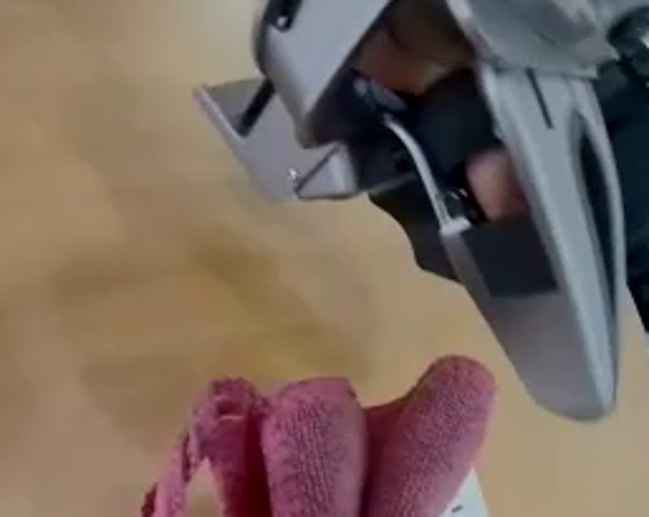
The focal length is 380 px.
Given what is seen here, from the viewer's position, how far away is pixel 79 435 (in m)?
0.116

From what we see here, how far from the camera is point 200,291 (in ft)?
0.571

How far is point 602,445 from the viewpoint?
0.906 feet

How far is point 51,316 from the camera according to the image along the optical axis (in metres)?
0.137

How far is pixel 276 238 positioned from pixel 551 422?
244mm

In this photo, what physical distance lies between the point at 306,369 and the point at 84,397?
9.6cm

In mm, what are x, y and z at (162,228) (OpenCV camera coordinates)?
(-76, -17, 184)

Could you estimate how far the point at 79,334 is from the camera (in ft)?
0.454

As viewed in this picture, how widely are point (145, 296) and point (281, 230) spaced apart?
0.083m

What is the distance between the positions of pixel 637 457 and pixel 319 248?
411 millimetres

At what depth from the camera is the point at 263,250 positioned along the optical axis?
0.668ft

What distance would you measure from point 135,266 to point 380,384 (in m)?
0.132

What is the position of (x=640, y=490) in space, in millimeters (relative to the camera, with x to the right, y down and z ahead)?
(342, 216, 279)

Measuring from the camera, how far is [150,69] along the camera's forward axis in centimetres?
24.6

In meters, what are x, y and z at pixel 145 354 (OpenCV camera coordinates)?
(-0.073, 0.035, 0.145)

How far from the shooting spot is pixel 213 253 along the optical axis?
18.9 cm

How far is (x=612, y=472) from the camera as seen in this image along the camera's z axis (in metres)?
0.266
